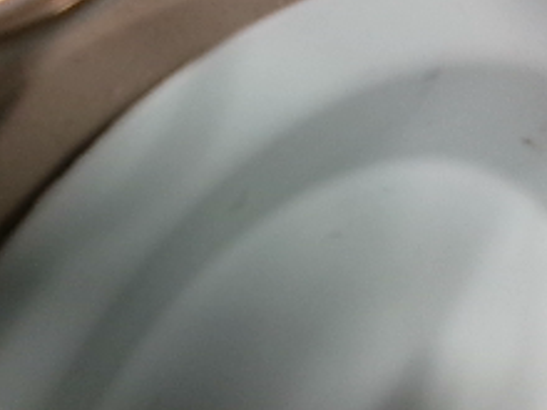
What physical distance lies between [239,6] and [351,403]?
0.056m

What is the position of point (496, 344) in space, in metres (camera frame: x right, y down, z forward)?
(0.036, 0.022, 0.123)

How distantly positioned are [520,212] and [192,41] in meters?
0.063

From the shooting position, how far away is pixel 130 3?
0.258 feet

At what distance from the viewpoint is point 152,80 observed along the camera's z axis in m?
0.081

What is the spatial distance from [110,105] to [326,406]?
0.051 m

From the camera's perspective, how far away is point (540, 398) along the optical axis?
133 millimetres

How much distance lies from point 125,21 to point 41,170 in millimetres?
18

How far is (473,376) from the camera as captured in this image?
4.79 inches

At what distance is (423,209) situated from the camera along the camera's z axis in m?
0.107

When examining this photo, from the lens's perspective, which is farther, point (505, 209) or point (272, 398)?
point (505, 209)

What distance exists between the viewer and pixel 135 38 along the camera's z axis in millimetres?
80

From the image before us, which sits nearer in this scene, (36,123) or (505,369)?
(36,123)

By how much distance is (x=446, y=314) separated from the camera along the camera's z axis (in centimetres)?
11.5

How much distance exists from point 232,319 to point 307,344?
14 millimetres

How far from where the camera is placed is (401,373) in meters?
0.112

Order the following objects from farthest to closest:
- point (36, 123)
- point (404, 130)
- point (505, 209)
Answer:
point (505, 209)
point (404, 130)
point (36, 123)

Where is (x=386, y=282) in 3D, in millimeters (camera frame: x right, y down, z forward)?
(16, 11, 106)

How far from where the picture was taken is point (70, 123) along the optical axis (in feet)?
0.252

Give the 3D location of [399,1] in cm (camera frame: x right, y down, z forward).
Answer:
(1.4, -2.3, 8.7)

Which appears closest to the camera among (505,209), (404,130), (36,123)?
(36,123)

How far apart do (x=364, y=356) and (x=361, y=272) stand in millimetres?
13
